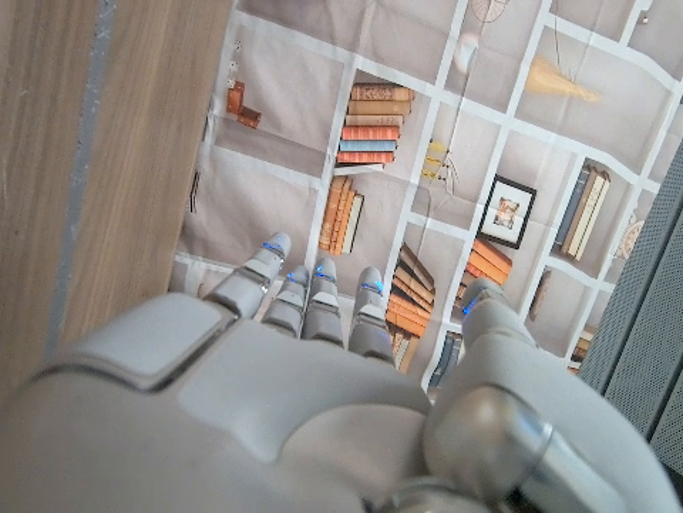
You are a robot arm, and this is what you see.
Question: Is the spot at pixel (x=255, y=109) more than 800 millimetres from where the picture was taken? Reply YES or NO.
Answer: NO

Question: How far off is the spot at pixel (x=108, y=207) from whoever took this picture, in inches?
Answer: 12.3 inches

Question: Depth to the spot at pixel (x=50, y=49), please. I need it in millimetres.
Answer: 212 millimetres

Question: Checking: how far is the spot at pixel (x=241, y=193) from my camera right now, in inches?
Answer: 20.5 inches

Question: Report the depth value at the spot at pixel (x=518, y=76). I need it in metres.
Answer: 0.553 metres

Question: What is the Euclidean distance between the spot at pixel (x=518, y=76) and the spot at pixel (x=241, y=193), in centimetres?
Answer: 50.5 centimetres

